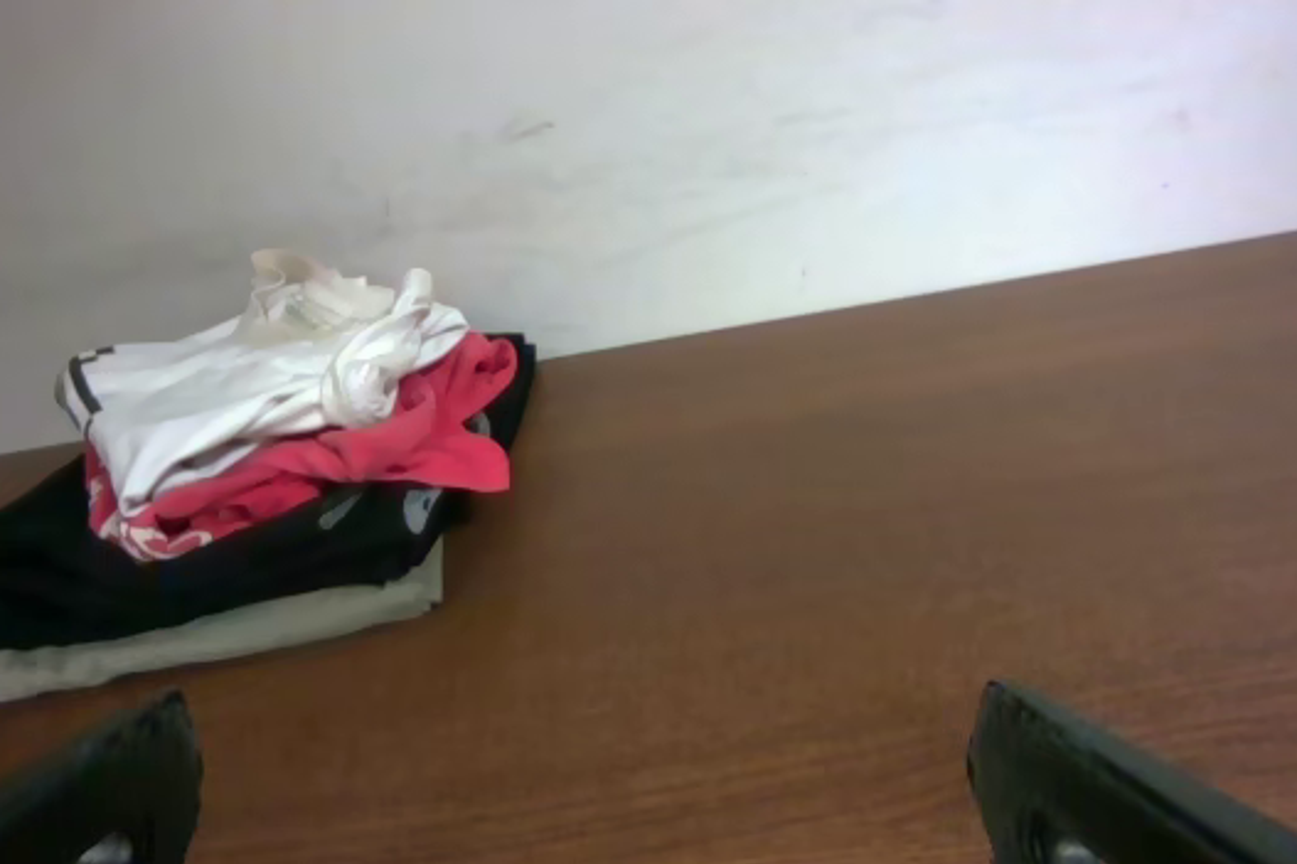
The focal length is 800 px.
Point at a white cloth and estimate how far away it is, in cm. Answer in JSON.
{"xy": [296, 370], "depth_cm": 39.0}
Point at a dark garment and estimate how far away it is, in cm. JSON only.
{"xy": [38, 587], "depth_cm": 38.5}
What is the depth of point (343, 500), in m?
0.376
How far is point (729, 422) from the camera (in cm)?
49.9
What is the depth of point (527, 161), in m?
0.568
